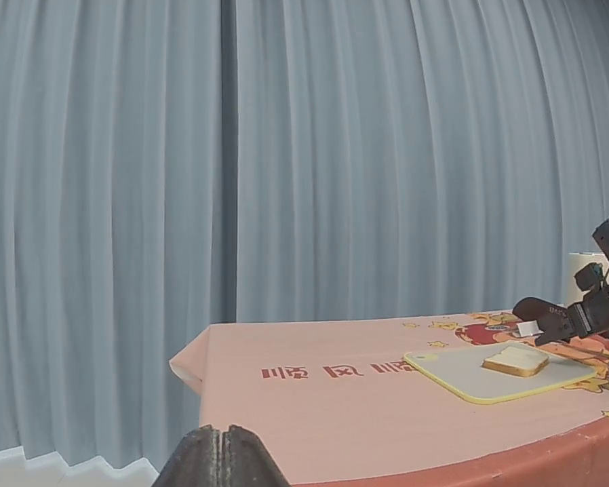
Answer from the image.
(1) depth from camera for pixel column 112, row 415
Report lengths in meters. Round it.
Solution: 1.14 m
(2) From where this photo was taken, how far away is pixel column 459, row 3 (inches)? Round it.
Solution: 61 in
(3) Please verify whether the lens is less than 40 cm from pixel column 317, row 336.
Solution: no
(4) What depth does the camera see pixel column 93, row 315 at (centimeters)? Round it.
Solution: 115 cm
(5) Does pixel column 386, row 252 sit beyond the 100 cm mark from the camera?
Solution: yes
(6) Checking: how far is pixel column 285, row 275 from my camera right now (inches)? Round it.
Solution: 51 in
